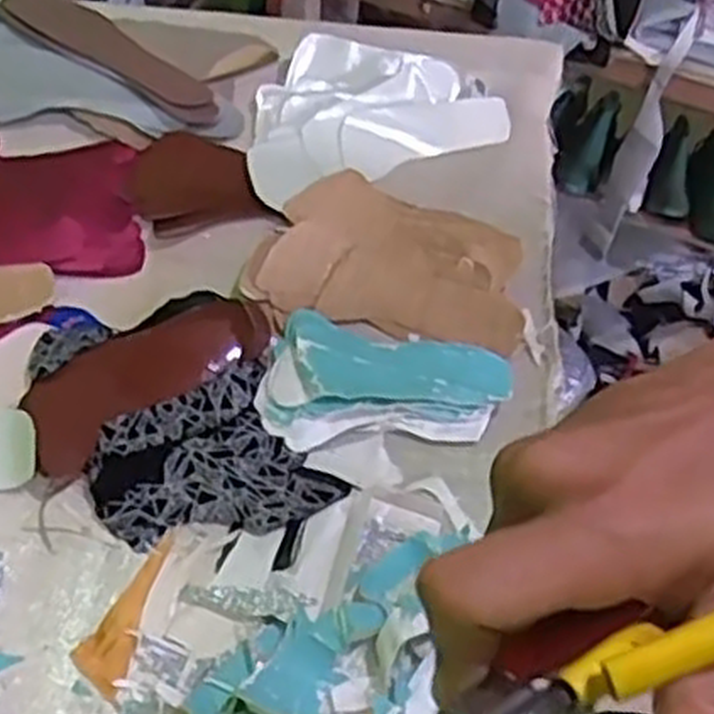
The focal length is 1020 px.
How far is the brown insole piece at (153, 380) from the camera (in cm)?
77.4
